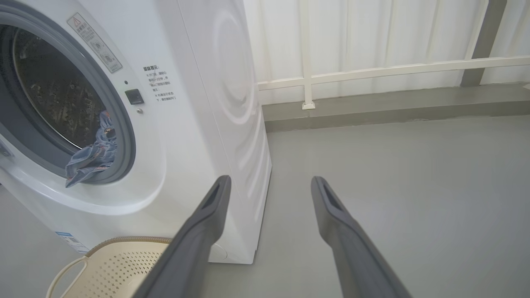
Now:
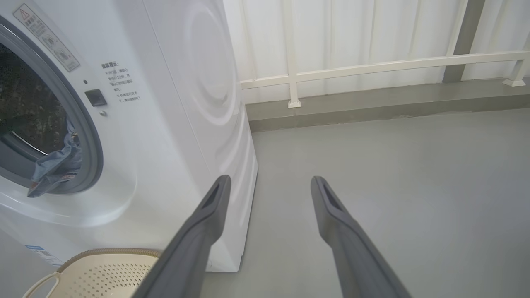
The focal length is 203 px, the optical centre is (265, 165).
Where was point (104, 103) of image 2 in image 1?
[141, 102]
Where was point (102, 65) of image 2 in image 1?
[144, 68]
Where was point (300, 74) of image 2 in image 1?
[315, 76]
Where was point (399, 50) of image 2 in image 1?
[416, 53]
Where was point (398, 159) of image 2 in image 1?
[412, 163]
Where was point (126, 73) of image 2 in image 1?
[165, 76]
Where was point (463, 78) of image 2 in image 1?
[482, 81]
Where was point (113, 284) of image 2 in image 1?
[134, 271]
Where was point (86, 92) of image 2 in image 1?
[126, 92]
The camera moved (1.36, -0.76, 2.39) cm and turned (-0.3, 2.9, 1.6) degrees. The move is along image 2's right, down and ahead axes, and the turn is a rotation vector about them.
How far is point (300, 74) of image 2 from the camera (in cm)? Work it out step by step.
Match in image 1: (315, 76)
Lens distortion: small
Without the rotation = (315, 76) rotated by (0.3, -2.9, -1.6) degrees = (302, 74)
Shift in x = 302 − 300 = 2 px, too small to triangulate
Estimated depth ≈ 109.8 cm
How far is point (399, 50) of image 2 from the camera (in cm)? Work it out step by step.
Match in image 1: (416, 53)
Lens distortion: small
Without the rotation = (416, 53) rotated by (0.3, -2.9, -1.6) degrees = (398, 52)
Shift in y = 52 − 50 = 2 px, too small to triangulate
Estimated depth ≈ 102.2 cm
